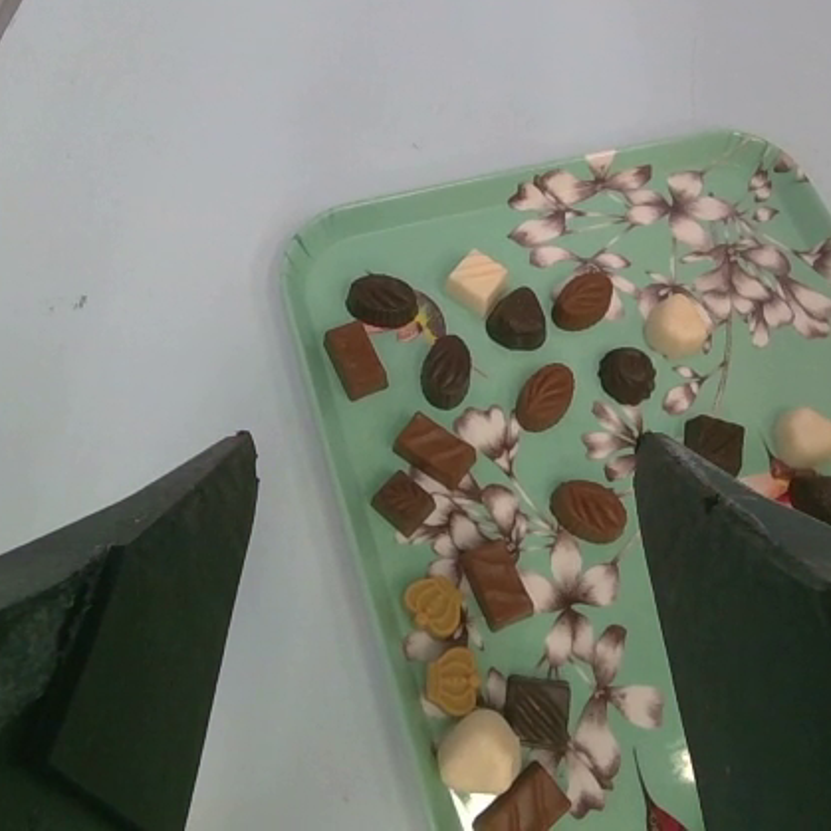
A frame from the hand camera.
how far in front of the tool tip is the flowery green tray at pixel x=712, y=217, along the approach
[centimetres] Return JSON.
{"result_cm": 26.6}

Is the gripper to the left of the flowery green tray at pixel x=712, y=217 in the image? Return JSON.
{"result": true}

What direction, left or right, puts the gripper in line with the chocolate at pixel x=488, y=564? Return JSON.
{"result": "right"}

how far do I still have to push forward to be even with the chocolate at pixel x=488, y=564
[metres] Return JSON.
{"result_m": 0.065}

